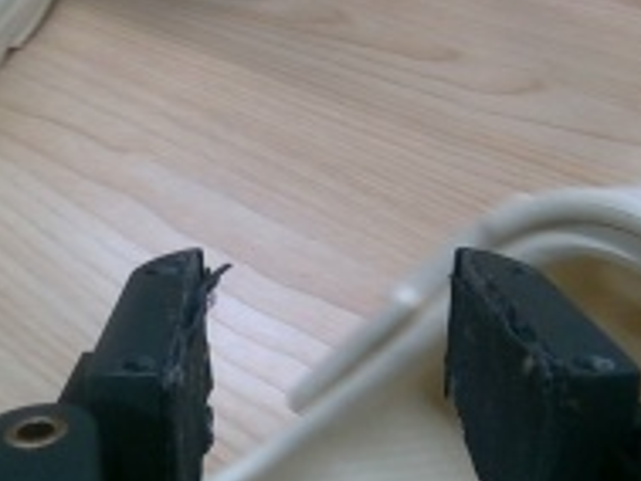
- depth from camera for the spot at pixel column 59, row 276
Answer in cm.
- 24.7cm
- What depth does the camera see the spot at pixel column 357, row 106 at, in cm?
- 27.4cm
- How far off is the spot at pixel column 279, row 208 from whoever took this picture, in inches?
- 10.0in
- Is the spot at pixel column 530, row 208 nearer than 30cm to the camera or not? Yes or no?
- Yes
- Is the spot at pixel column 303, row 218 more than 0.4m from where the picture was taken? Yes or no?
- No
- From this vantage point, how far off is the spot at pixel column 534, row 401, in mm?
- 77mm
